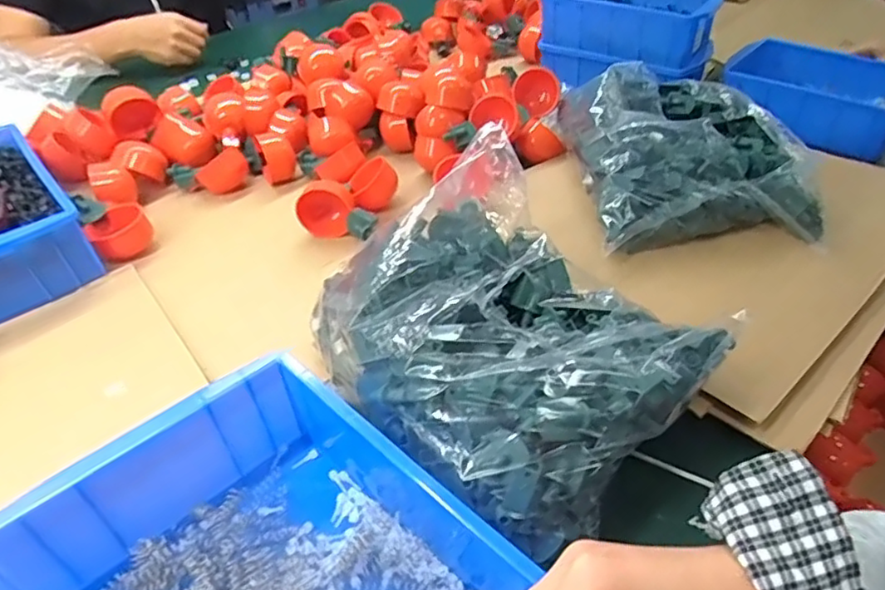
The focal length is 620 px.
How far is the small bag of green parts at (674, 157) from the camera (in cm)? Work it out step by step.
Edge pixels: (575, 155), (812, 155)
Real size ≈ 27.9 cm
Apparent size = 812 − 575 = 237 px
Distance = focal length × real size ÷ apparent size = 620 × 27.9 ÷ 237 = 73.0 cm
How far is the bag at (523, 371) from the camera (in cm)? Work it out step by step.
Edge pixels: (322, 287), (598, 529)
Real size ≈ 28.4 cm
Apparent size = √((598 − 322)² + (529 − 287)²) = 367 px
Distance = focal length × real size ÷ apparent size = 620 × 28.4 ÷ 367 = 48.0 cm
